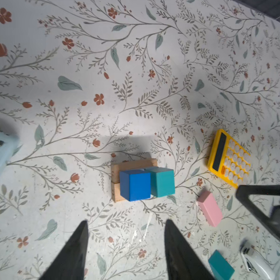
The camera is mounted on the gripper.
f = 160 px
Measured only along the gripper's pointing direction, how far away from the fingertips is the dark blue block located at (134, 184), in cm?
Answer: Approx. 8.5cm
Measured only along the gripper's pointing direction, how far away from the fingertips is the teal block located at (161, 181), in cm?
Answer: Approx. 9.8cm
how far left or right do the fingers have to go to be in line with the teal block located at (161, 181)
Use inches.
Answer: 1.9in right
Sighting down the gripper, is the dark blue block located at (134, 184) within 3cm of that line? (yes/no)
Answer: No
